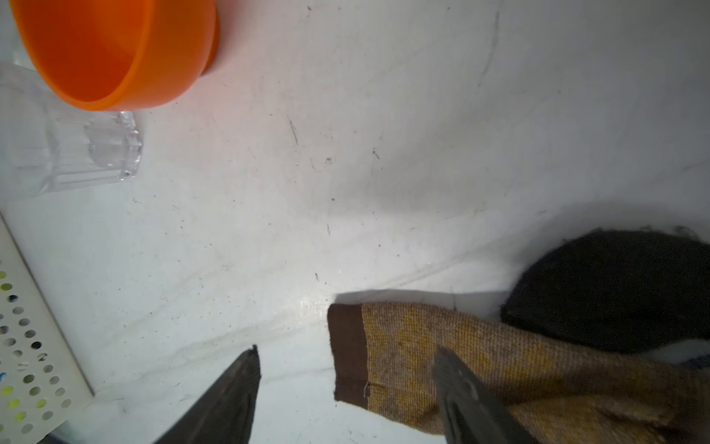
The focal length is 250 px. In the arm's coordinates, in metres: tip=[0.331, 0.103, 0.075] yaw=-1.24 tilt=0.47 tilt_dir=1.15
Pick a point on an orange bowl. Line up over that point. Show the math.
Orange bowl: pixel (119, 54)
Where the gripper would land: (377, 303)
Offset right in the picture ~ -0.158 m
Offset up in the picture ~ 0.136 m
Picture right, in the arm's axes = (cos(yaw), sin(yaw)) = (cos(-1.24), sin(-1.24)) = (0.325, -0.946)
Picture up, in the arm's axes = (-sin(yaw), cos(yaw)) = (0.946, 0.325)
Move = offset right * picture right + offset up * picture up = -0.158 * (0.325, -0.946) + 0.136 * (0.946, 0.325) = (0.077, 0.194) m
Target = tip + move = (0.331, 0.103) + (0.077, 0.194) = (0.408, 0.297) m
Length of the move = sqrt(0.077**2 + 0.194**2) = 0.209 m
Lined up to begin with (within 0.02 m)? 0.209 >= 0.02, so no
